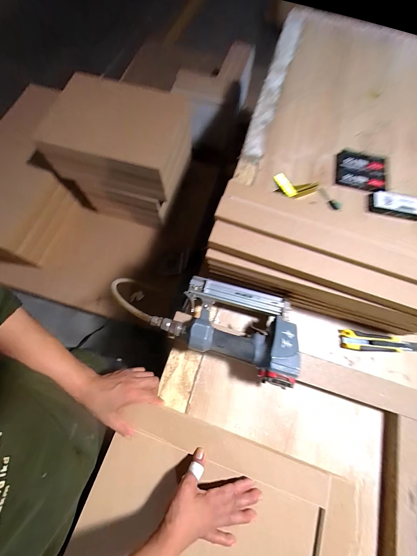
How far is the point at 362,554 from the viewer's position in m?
0.363

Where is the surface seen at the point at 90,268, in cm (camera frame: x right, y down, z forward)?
(-85.6, -7.1, 158.5)

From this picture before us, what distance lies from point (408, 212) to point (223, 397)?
64.8 centimetres

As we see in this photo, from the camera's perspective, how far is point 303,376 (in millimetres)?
415

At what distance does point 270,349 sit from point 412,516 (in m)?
0.351

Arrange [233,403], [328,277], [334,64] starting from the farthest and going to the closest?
[334,64], [233,403], [328,277]

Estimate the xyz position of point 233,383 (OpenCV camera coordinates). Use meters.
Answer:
(0.049, 0.210, 0.435)

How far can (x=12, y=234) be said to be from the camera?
57.09 inches

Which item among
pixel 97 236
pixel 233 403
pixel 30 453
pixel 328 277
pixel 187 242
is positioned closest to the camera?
pixel 30 453

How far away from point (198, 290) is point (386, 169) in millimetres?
622

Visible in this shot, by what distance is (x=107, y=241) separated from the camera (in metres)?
1.482

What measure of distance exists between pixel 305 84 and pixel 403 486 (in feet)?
3.369

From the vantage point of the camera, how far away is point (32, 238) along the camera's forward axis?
4.865ft

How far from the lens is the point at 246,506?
0.358 meters

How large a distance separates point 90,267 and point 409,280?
5.597 ft

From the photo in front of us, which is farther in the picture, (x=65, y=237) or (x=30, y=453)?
(x=65, y=237)

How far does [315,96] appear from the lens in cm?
69.3

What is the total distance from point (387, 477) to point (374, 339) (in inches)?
9.31

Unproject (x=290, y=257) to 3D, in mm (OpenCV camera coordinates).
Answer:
(137, -34, 365)

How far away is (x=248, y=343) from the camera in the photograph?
394 millimetres

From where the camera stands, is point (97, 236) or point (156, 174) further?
point (97, 236)

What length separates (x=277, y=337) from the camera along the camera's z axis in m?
0.385

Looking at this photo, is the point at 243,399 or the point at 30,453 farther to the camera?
the point at 243,399
